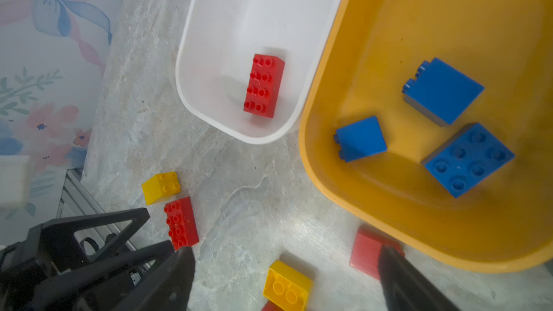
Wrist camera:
<question>What lateral offset do the fingertips have to make up to be aligned with the yellow-orange container located at [504, 9]? (Unit: cm)</question>
<answer>right: 17 centimetres</answer>
<question>In this picture, the blue lego located at [442, 93] is left of the gripper or right?</question>
<answer>right</answer>
<question>How do I reposition the tool tip sideways and up or down so it's aimed at the red lego located at [267, 69]? (Unit: cm)</question>
<answer>left: 2 centimetres; up: 4 centimetres</answer>
<question>How far away along the pointing direction is the yellow-orange container located at [504, 9] from the gripper fingertips? (Unit: cm)</question>
<answer>13 centimetres</answer>
<question>Estimate depth: the blue lego located at [442, 93]. (Unit: cm)</question>
<answer>16 centimetres</answer>
